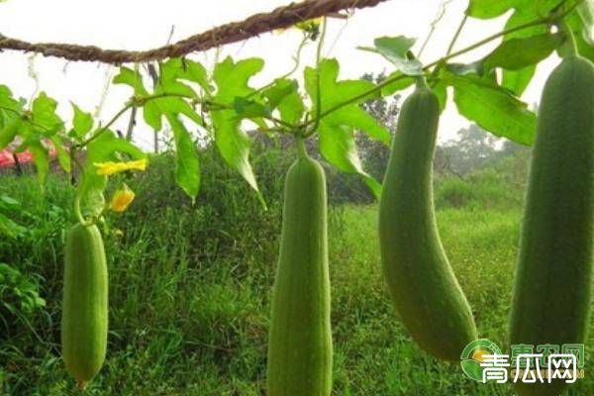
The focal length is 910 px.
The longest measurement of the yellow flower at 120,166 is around 8.0 cm.
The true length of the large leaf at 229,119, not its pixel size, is 21.2 cm.
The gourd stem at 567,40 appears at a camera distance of 87.3 cm.
